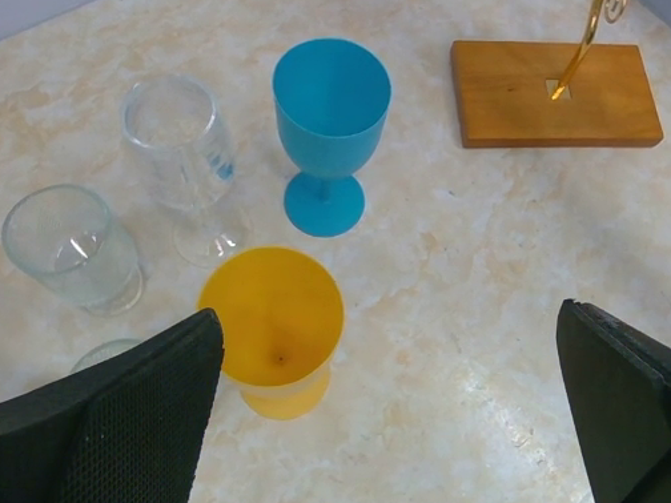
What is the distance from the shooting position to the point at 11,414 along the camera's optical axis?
85mm

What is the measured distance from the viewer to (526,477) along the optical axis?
452 mm

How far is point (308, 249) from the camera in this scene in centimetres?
52.5

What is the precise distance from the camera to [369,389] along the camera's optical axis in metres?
0.477

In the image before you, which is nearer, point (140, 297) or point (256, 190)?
point (140, 297)

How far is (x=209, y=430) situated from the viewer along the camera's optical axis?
46.3cm

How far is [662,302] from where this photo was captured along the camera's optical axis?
513mm

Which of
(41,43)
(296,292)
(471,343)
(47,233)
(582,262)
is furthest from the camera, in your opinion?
(41,43)

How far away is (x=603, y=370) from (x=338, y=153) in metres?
0.302

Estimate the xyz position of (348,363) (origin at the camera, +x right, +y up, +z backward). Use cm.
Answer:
(1.2, -9.4, -48.5)

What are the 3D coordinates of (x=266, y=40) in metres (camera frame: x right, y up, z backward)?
(-0.071, 0.224, -0.618)

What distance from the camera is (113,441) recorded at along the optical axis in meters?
0.094

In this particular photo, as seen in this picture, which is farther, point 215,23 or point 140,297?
point 215,23

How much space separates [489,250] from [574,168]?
137 millimetres

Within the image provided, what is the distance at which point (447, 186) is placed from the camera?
1.819 ft

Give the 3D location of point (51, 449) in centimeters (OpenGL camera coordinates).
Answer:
(-3.6, -2.5, -7.8)

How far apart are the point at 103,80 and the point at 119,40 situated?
52 mm

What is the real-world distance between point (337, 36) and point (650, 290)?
16.34 inches

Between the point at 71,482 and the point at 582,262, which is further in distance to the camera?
the point at 582,262

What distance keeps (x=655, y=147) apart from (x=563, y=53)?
0.464 feet

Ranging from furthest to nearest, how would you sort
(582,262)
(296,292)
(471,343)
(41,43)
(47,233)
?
(41,43) → (582,262) → (471,343) → (47,233) → (296,292)

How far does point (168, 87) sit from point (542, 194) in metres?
0.363

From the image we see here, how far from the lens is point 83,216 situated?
1.414 feet
